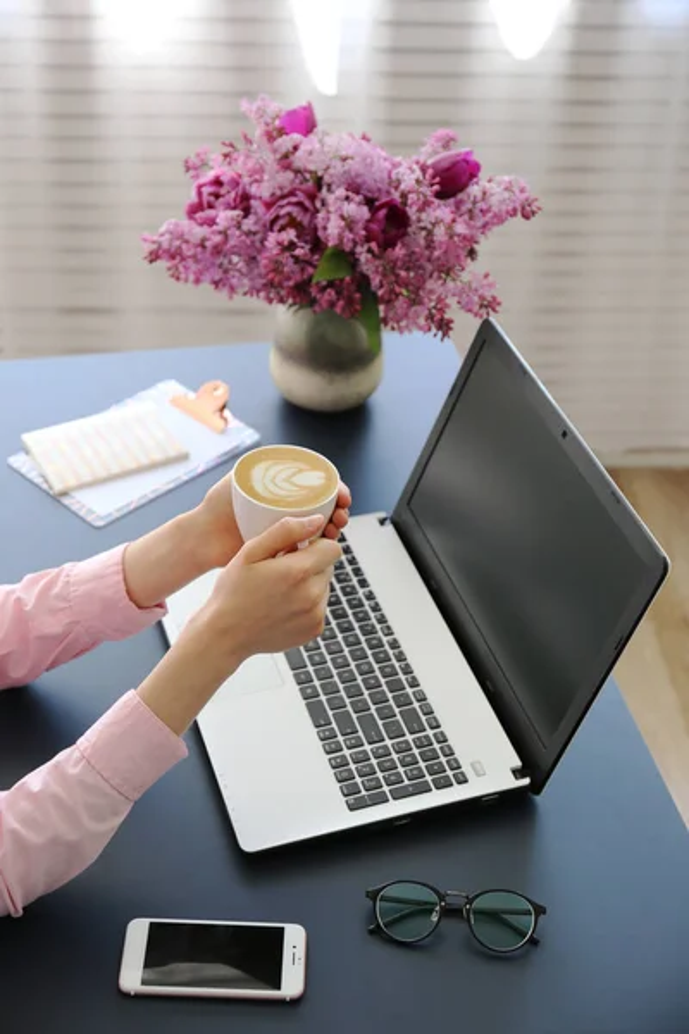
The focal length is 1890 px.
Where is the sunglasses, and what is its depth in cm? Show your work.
Location: (476, 910)
Edges: (374, 907), (538, 921)
Apparent size = sqrt((538 - 374)**2 + (921 - 907)**2) = 165 px
True size ~ 12.7 cm
Depth = focal length * true size / apparent size = 1890 * 12.7 / 165 = 145.5 cm
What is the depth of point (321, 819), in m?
1.519
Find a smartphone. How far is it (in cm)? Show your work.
Location: (214, 959)
Edges: (123, 957), (305, 960)
Apparent size = sqrt((305 - 123)**2 + (960 - 957)**2) = 182 px
True size ~ 13.8 cm
Depth = focal length * true size / apparent size = 1890 * 13.8 / 182 = 143.3 cm
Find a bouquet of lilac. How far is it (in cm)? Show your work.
Location: (340, 224)
Edges: (147, 235), (529, 218)
Apparent size = sqrt((529 - 147)**2 + (235 - 218)**2) = 382 px
True size ~ 37.0 cm
Depth = focal length * true size / apparent size = 1890 * 37.0 / 382 = 183.1 cm
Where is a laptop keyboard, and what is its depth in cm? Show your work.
Location: (369, 702)
Edges: (341, 536), (403, 798)
Apparent size = sqrt((403 - 341)**2 + (798 - 536)**2) = 269 px
True size ~ 23.0 cm
Depth = focal length * true size / apparent size = 1890 * 23.0 / 269 = 161.6 cm
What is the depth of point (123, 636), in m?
1.658
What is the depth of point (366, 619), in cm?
171.4
